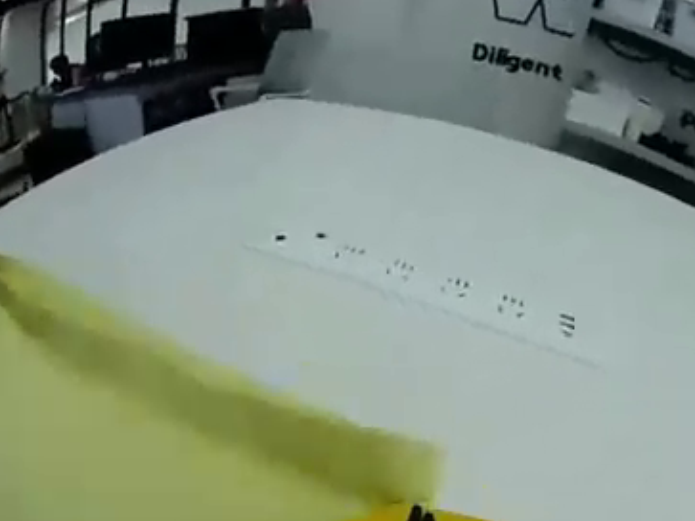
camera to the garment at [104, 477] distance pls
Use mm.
137 mm
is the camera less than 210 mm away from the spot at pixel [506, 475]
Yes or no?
yes
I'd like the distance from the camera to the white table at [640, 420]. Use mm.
174 mm
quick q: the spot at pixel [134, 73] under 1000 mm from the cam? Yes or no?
no
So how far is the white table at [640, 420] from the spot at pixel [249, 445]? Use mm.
212 mm
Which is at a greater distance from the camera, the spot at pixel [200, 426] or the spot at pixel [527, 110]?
the spot at pixel [527, 110]
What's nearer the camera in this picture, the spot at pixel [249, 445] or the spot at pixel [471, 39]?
the spot at pixel [249, 445]
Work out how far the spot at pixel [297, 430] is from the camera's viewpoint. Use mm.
151 mm
